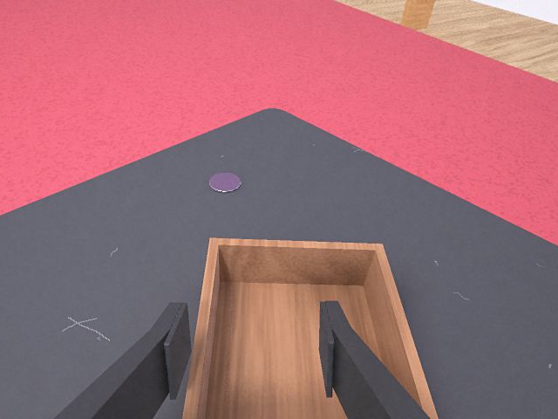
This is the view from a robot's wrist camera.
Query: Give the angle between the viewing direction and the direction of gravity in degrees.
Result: 50
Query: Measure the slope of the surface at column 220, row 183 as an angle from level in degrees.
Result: 0
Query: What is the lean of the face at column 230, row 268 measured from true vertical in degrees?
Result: 0
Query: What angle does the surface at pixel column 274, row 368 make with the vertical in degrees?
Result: 90
